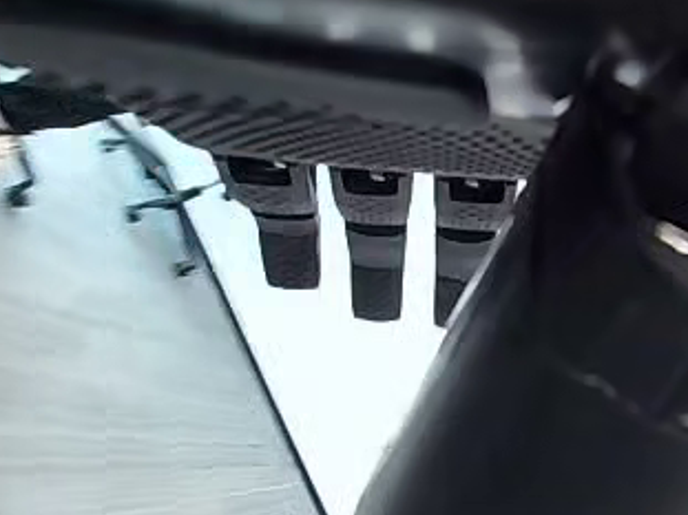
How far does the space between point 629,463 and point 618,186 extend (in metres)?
0.024

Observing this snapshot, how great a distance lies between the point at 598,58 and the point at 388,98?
18 mm

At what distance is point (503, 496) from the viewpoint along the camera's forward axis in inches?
2.27

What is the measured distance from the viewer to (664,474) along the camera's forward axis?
5.2 cm

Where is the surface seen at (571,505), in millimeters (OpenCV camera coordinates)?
(20, 22, 56)

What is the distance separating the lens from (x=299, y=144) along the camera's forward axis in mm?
88

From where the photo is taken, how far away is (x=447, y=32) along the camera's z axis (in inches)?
2.08

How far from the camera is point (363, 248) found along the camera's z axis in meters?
0.158

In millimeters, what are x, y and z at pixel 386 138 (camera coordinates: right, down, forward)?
(5, -14, 81)

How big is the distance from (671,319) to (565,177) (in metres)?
0.015

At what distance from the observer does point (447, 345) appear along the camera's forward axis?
0.062 metres

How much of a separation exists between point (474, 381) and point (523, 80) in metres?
0.026

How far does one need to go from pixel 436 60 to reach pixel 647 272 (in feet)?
0.078

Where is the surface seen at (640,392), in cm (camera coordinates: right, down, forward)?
(2.4, 1.1, 5.1)

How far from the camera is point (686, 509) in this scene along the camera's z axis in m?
0.053

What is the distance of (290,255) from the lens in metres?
0.164

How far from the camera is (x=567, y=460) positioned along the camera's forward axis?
0.055 m
